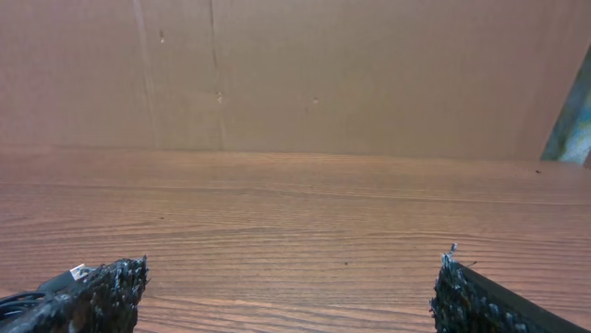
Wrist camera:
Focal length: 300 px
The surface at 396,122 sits 0.598 m from the camera.
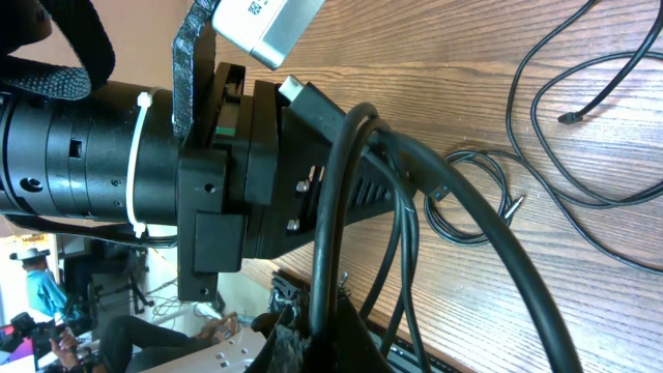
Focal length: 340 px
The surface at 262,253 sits 0.146 m from the camera.
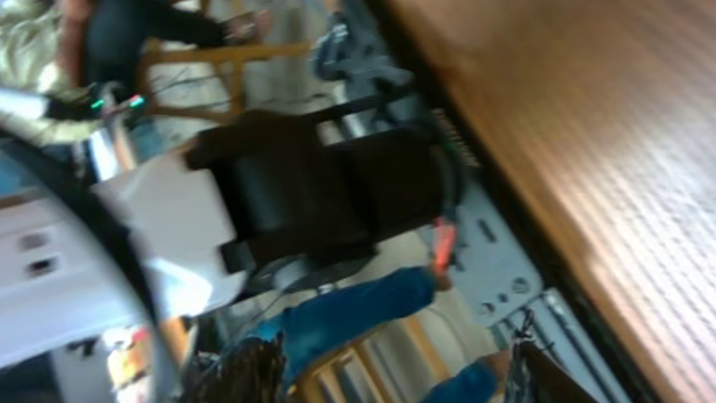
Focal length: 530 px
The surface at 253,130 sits 0.246 m from the camera.
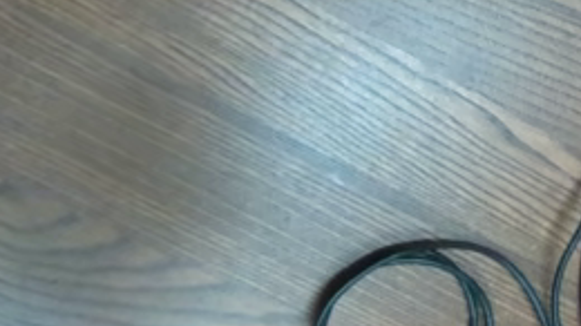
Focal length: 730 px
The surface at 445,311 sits 0.439 m from the camera.
